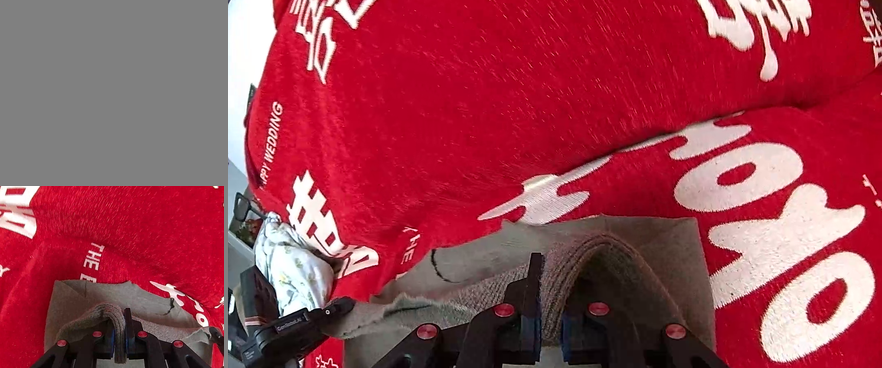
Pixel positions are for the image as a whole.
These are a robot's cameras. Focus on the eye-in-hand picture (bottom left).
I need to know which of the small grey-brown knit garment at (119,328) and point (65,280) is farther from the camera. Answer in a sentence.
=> Of the two, the small grey-brown knit garment at (119,328) and point (65,280), the farther is point (65,280).
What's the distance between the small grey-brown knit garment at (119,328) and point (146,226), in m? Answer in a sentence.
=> The small grey-brown knit garment at (119,328) and point (146,226) sit about 0.173 meters from each other.
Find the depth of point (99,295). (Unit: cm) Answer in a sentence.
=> Point (99,295) appears at a camera distance of 19.6 centimeters.
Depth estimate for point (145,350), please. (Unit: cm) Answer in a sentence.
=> In camera coordinates, point (145,350) has a depth of 6.2 centimeters.
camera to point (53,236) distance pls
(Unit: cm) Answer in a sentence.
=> Point (53,236) appears at a camera distance of 24.6 centimeters.
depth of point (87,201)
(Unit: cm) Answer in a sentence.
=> The range from the camera to point (87,201) is 16.4 centimeters.
